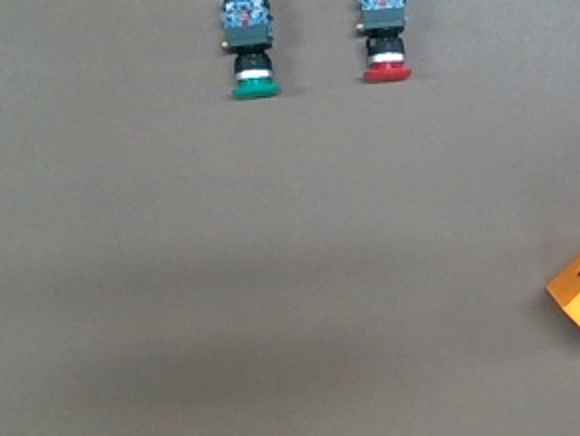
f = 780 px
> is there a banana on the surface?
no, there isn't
> What's the spatial distance between the red button located at [389, 37] and the spot at [103, 107] (meters)? Leave out the unit.
0.244
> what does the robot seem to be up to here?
it seems to be working with some push button switches laid out on a grey surface, maybe to pick or sort them.
> Please report the distance between the lens and the red button located at [389, 37]. (Unit: meters) Leave out the unit.
0.601
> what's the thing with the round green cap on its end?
looks like a push button switch
> Give me the depth of the spot at [5, 63]. (Unit: meters) Leave out the unit.
0.671
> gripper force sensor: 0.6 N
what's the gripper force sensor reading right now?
the gripper force sensor reads 0.6 N.
